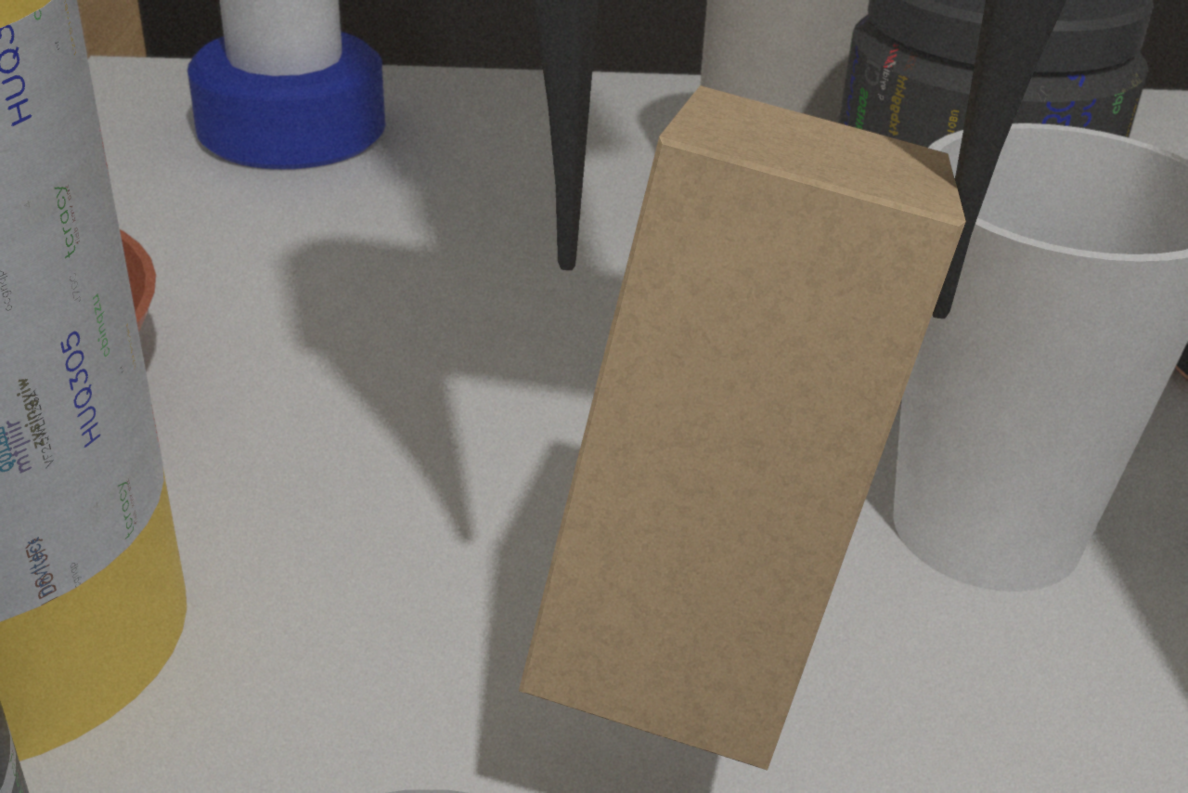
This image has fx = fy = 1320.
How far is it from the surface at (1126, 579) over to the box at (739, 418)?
around 0.186 metres

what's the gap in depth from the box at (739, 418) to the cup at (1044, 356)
around 0.084 metres

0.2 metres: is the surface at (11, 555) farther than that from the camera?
yep

